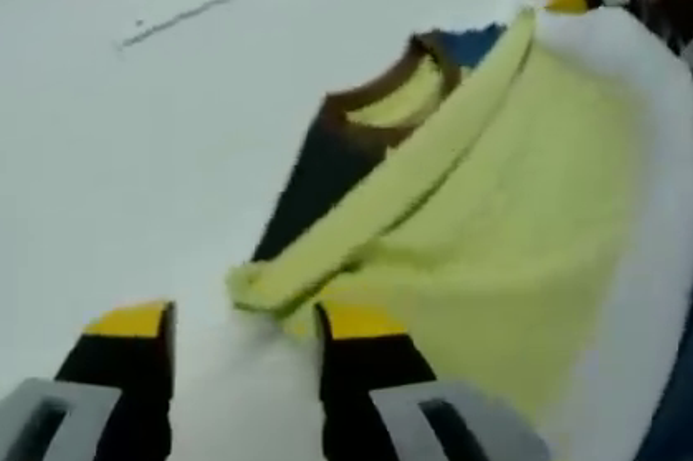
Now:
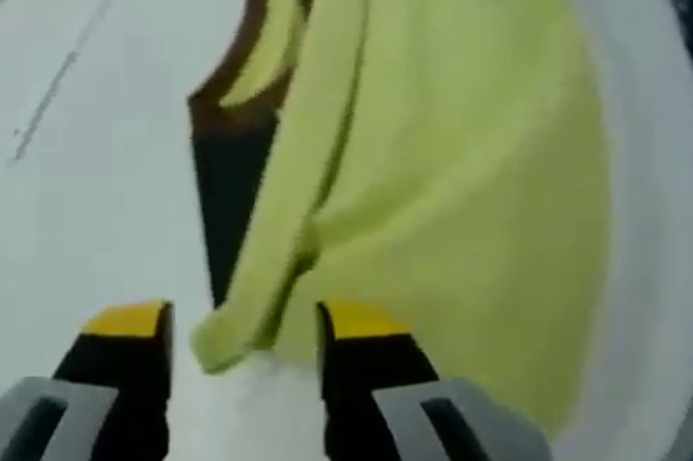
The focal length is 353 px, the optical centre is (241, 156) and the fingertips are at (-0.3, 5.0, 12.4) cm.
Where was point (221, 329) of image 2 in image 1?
[255, 281]
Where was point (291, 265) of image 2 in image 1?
[343, 264]
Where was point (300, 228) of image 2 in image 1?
[363, 241]
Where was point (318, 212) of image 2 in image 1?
[383, 236]
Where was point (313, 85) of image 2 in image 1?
[423, 148]
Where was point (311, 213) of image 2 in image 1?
[378, 234]
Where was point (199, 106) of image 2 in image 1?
[331, 105]
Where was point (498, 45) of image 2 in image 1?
[566, 206]
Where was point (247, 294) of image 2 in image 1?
[290, 267]
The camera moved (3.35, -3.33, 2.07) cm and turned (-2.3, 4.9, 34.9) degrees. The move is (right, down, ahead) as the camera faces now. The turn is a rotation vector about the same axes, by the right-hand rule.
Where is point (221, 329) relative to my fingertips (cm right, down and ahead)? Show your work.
Match in image 1: (255, 281)
Lens distortion: too large to triangulate
Estimated depth ≈ 14.6 cm
Right of the camera ≈ -0.9 cm
Down from the camera ≈ 7.9 cm
From the fingertips = (right, down, depth) - fingertips = (-0.9, 7.9, 14.6) - (-0.3, 5.0, 12.4) = (-0.6, 2.9, 2.2) cm
Between the fingers? no
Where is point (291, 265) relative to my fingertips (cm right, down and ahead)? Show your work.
Match in image 1: (343, 264)
Lens distortion: small
Without the rotation = (343, 264) rotated by (2.3, -4.9, -34.9) degrees = (350, 181)
Shift in y = 181 - 265 = -84 px
Pixels from centre = 181 - 156 = 25 px
Depth = (focal length * move down - pixels from centre * move ahead) / shift = (353 * (-3.33) - 25 * 2.07) / (-84) = (-1175.49 - 51.75) / (-84) = -1227.24 / (-84) = 14.6 cm
Right of the camera ≈ 2.2 cm
Down from the camera ≈ 4.7 cm
From the fingertips = (right, down, depth) - fingertips = (2.2, 4.7, 14.6) - (-0.3, 5.0, 12.4) = (2.5, -0.3, 2.2) cm
Between the fingers? no
